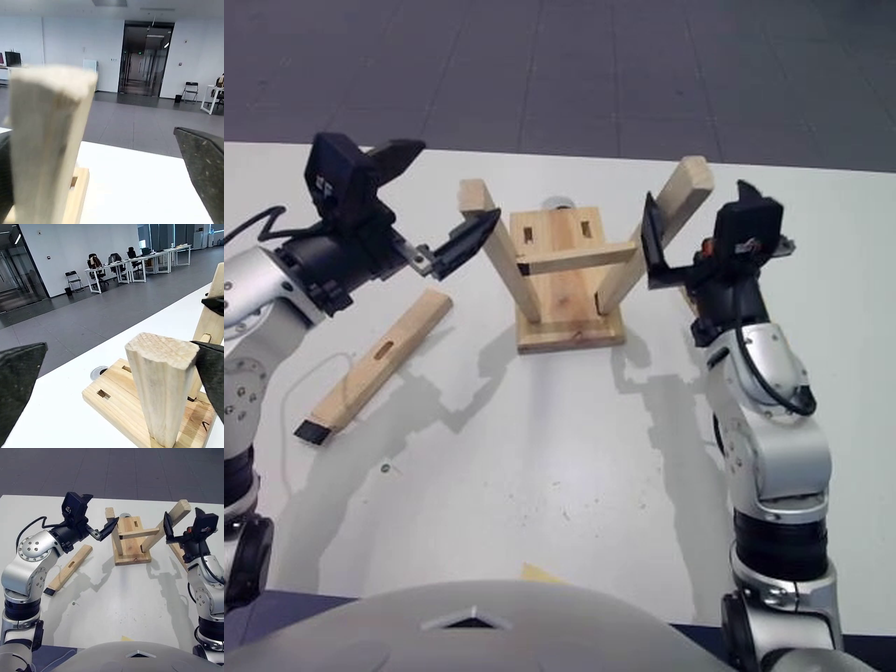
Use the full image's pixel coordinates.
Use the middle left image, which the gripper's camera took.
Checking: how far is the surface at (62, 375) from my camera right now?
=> ~44.4 centimeters
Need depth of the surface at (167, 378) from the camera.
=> ~9.6 centimeters
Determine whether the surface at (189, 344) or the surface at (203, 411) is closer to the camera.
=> The surface at (189, 344)
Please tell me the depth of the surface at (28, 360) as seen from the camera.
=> ~8.2 centimeters
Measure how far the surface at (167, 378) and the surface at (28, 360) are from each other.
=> ~8.5 centimeters
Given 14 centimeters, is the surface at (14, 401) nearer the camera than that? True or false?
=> True
